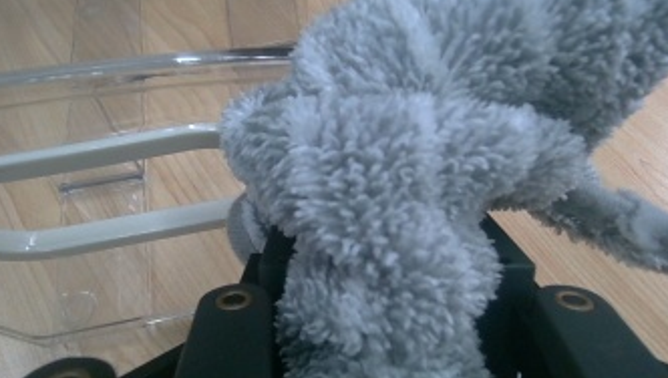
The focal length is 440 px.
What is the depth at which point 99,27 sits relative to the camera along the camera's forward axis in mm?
284

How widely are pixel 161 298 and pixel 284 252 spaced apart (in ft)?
0.477

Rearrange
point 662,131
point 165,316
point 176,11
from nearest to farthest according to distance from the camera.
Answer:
point 165,316
point 662,131
point 176,11

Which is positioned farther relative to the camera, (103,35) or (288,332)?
(103,35)

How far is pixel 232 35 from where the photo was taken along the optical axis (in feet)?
0.936

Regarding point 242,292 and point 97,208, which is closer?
point 242,292

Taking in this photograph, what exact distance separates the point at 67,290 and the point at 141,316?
3.8 centimetres

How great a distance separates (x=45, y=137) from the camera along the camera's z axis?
0.241m

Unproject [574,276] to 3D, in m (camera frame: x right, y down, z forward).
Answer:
(0.119, 0.043, 0.214)

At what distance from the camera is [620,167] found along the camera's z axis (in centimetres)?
24.7

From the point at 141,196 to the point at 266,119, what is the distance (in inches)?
6.92

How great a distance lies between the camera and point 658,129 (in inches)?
10.31

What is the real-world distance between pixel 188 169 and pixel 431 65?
0.188 metres

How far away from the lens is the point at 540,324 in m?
0.068

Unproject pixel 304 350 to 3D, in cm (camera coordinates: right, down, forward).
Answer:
(-0.5, 2.6, 7.0)

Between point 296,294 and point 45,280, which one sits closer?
point 296,294

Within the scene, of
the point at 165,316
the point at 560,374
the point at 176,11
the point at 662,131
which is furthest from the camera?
the point at 176,11

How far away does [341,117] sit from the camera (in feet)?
0.233

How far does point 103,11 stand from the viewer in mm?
292

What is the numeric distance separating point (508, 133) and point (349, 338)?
0.133 feet

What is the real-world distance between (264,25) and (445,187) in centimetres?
25.5

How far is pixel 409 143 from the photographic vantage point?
0.068 meters

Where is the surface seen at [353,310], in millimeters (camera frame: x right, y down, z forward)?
(3, 19, 67)
